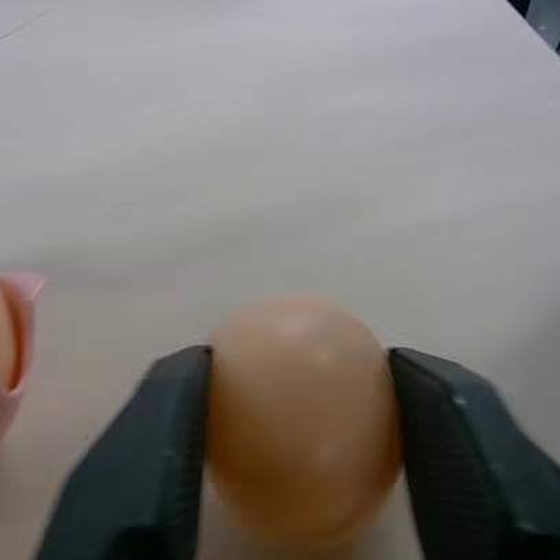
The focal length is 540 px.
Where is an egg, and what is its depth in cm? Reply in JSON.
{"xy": [305, 449], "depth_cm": 8.6}
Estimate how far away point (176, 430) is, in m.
0.070
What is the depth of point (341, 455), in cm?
8.7
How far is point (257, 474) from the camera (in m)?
0.088
